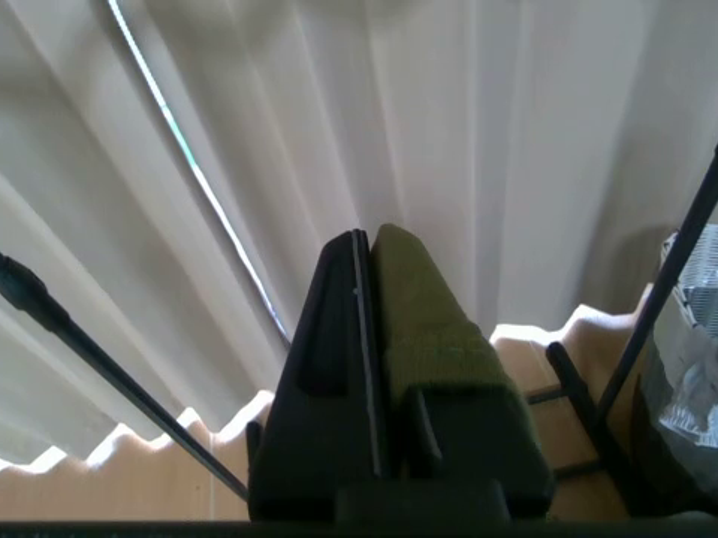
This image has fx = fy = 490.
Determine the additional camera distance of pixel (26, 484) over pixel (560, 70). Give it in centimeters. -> 50.0
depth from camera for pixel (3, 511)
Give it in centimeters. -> 115.5
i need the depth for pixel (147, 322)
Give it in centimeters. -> 84.4
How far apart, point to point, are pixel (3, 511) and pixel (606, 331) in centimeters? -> 151.3
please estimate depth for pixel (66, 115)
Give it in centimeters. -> 59.0
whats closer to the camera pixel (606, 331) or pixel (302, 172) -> pixel (302, 172)
